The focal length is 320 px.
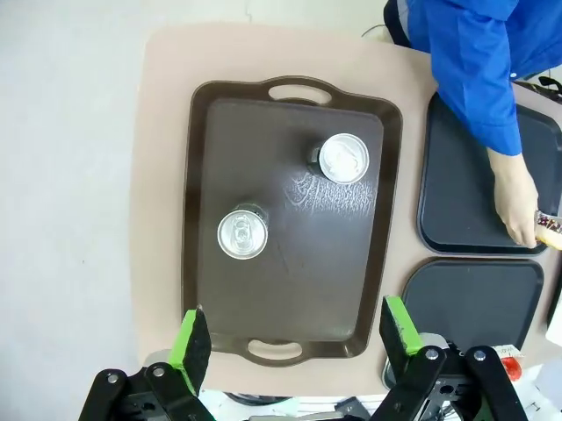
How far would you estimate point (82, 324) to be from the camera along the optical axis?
130.1cm

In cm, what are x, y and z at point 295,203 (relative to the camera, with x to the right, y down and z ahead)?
(2.0, -1.6, 44.1)

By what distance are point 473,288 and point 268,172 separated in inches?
15.88

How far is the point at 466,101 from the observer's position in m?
0.34

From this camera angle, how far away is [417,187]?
17.54 inches

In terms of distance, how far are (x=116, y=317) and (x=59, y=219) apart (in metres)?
0.53

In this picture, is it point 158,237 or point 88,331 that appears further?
point 88,331

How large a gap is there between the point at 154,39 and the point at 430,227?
507 millimetres

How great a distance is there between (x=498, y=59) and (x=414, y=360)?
37.9 centimetres

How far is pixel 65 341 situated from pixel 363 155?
5.716 feet

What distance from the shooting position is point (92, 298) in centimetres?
128.2

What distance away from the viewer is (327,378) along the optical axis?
1.633 ft

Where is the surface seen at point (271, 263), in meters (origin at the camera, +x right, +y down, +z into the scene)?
(-0.013, 0.070, 0.456)

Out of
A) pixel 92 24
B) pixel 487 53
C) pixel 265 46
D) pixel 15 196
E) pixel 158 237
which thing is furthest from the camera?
pixel 15 196

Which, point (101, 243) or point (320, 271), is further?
point (101, 243)

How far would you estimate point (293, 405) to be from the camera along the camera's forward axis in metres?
0.67

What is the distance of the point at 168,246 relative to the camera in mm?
449

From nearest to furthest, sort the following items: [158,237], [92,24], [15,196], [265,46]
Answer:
1. [265,46]
2. [158,237]
3. [92,24]
4. [15,196]

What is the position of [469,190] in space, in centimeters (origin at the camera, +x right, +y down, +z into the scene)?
(30.1, -3.9, 44.7)

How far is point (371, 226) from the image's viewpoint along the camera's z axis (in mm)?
449

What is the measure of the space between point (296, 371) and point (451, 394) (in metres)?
0.46

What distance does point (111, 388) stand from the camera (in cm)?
8.3

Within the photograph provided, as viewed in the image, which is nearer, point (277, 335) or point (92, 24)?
point (277, 335)
